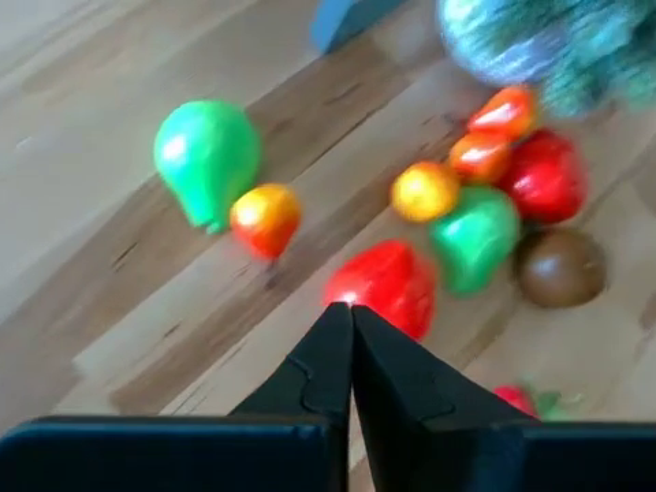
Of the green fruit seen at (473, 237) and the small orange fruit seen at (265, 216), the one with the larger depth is the green fruit.
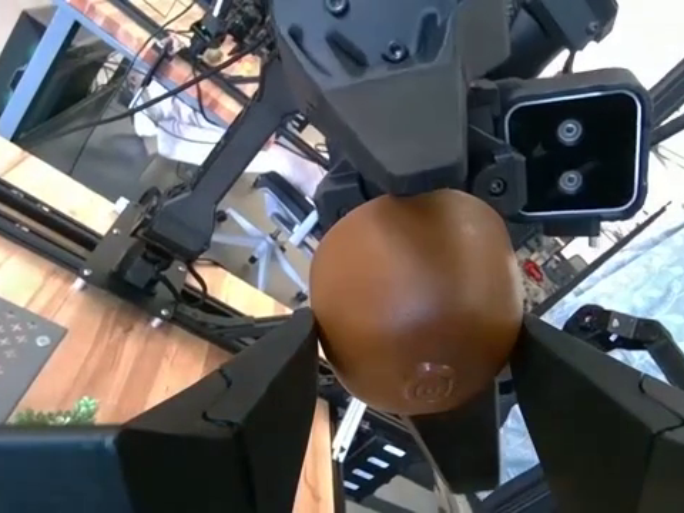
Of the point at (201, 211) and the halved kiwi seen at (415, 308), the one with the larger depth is the point at (201, 211).
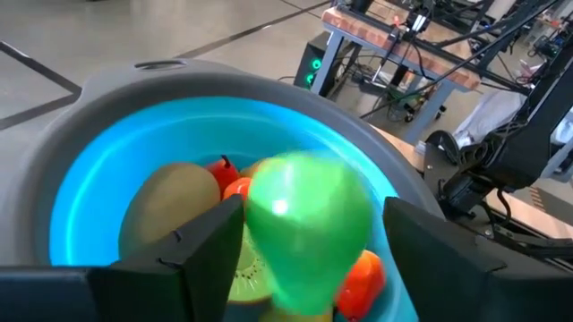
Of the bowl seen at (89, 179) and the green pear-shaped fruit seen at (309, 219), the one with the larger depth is the bowl.
